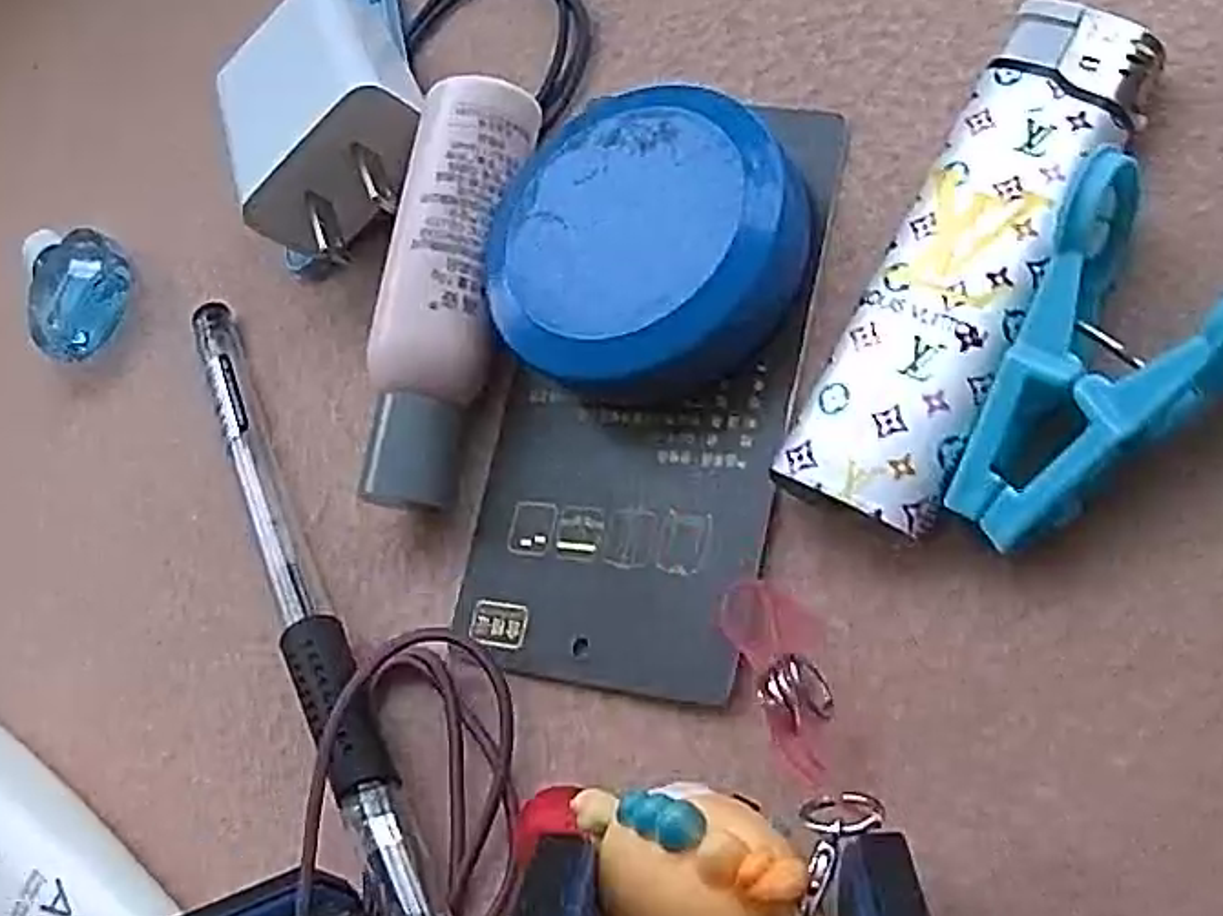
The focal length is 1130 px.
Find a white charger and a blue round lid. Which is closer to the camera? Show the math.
White charger: pixel (320, 97), depth ≈ 18.3 cm
Blue round lid: pixel (654, 236), depth ≈ 16.2 cm
Comparison: 16.2 < 18.3
Closer: blue round lid
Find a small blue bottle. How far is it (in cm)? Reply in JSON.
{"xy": [75, 301], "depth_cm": 22.9}
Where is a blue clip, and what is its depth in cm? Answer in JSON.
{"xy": [1039, 376], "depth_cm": 13.5}
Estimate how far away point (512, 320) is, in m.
0.169
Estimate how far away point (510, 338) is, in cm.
16.8
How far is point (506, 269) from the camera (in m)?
0.171
